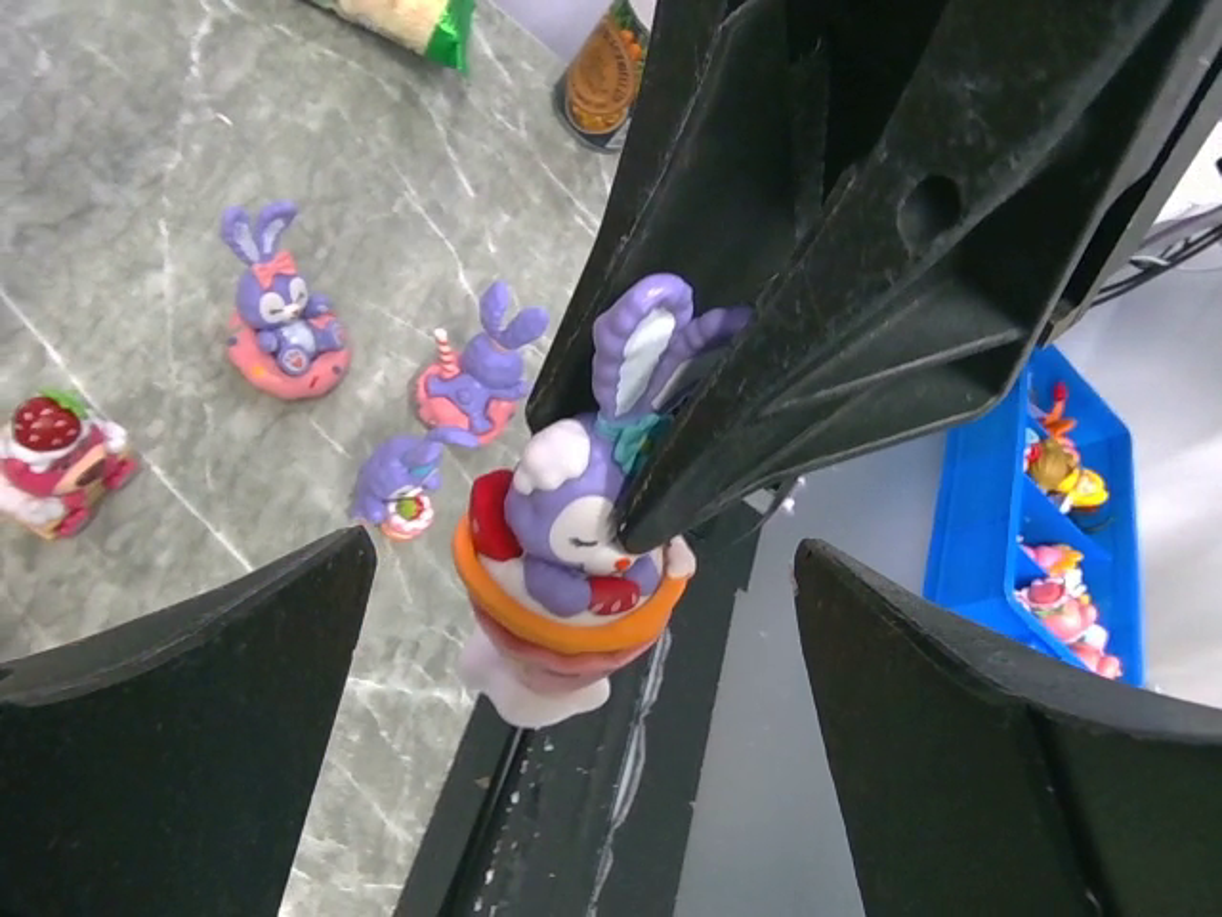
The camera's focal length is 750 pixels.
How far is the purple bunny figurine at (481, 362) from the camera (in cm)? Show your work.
Physical size ≈ 8.3 cm
Endpoints: (457, 426), (509, 291)
Apparent size = √((509 − 457)² + (426 − 291)²) = 145 px
Depth = focal length × physical size ÷ apparent size = 750 × 8.3 ÷ 145 = 42.9 cm
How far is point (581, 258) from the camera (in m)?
0.556
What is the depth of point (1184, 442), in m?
0.885
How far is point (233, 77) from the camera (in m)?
0.446
